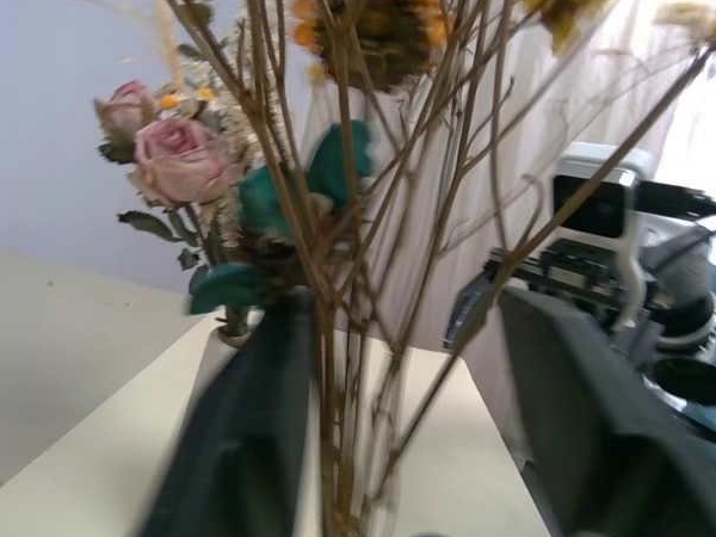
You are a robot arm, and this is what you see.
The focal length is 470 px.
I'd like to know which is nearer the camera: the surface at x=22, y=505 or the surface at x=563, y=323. The surface at x=563, y=323.
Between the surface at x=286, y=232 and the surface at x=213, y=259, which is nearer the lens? The surface at x=286, y=232.
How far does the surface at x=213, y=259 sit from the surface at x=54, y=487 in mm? 205 mm.
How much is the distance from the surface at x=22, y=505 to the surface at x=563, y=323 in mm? 360 mm.
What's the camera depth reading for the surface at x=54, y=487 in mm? 316 mm.
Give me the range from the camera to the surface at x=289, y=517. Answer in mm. 82 mm.
